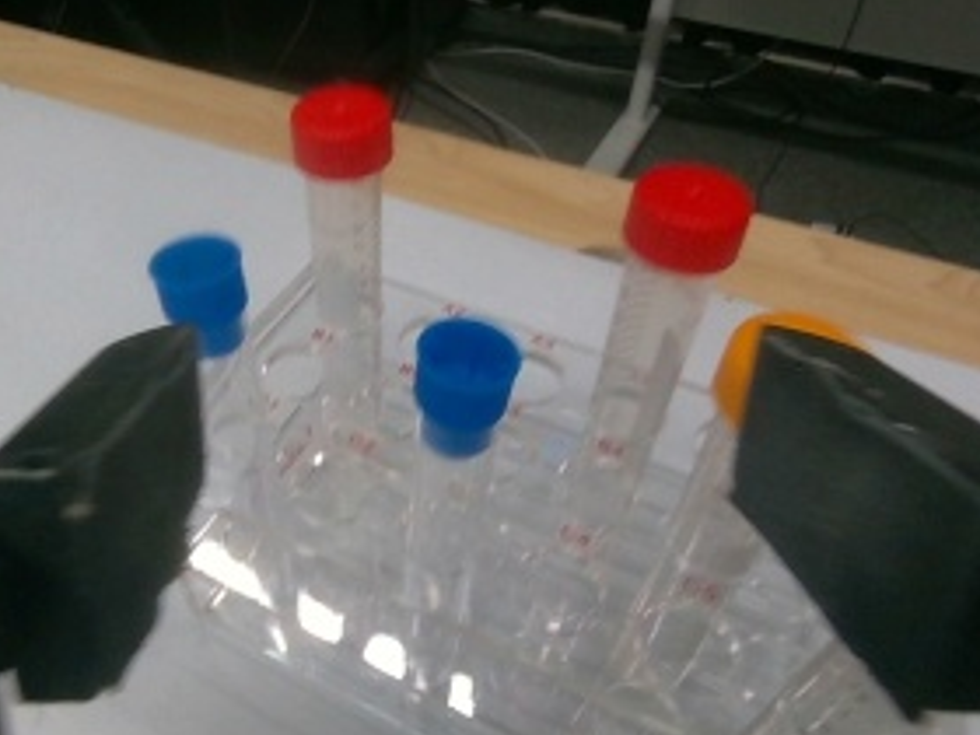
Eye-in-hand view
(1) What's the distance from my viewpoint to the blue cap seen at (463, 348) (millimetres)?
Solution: 121
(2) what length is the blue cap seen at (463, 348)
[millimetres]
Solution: 23
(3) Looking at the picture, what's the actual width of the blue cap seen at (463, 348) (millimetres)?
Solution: 14
